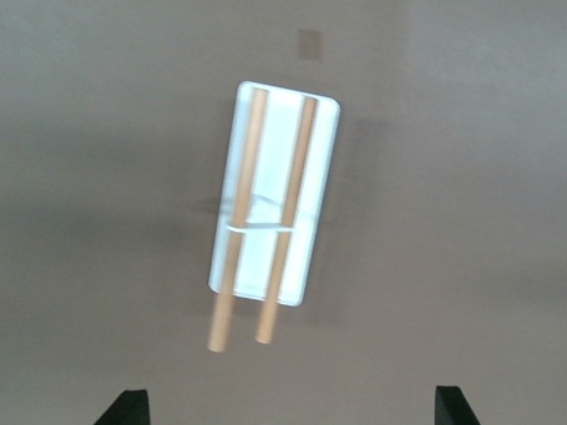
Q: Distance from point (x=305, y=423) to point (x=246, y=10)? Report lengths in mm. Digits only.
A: 495
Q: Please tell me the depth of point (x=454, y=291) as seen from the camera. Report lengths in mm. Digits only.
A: 561
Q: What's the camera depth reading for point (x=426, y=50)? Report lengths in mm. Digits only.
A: 501
